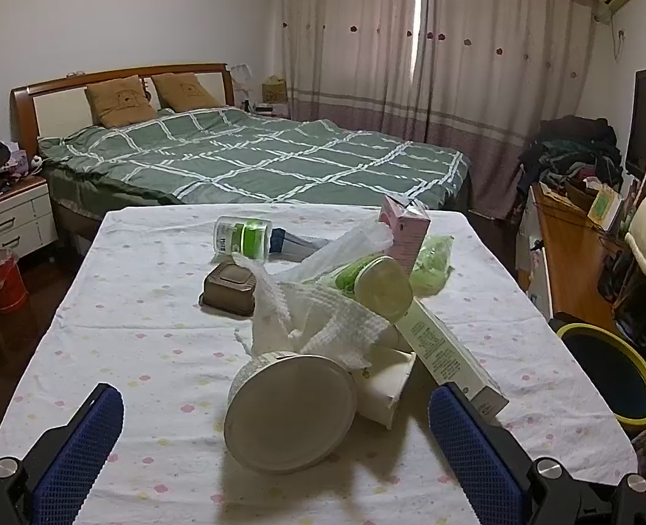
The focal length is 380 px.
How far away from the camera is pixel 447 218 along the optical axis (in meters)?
0.667

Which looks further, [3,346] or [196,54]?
[196,54]

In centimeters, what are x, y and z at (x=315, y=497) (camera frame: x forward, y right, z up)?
(22.5, -0.1, -16.3)

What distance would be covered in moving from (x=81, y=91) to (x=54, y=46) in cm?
38.5

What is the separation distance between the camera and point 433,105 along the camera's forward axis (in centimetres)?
294.7

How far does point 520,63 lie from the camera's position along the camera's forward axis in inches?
96.60

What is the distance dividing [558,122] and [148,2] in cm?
312.2

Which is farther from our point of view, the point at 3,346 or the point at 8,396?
the point at 3,346

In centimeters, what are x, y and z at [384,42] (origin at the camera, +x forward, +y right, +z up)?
(289.6, 60.5, 194.5)

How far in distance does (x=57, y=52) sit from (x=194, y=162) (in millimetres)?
1374

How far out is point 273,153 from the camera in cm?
179.6

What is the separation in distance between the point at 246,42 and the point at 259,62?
0.279m

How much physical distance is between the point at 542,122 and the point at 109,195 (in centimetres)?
285.4

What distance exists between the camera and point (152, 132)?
1.974 m

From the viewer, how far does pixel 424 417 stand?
0.298 metres

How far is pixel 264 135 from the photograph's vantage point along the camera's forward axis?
220.4 centimetres

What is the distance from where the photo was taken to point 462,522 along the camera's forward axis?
211mm

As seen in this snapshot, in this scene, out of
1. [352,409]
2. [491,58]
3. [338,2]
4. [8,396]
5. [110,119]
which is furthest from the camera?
[338,2]

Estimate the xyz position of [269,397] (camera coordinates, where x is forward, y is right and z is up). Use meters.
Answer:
(0.226, -0.032, -0.085)

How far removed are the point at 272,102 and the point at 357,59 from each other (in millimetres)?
1003

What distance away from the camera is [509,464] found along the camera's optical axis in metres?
0.070

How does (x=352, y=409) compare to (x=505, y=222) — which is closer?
(x=352, y=409)

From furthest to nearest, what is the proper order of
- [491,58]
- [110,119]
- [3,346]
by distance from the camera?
1. [491,58]
2. [110,119]
3. [3,346]
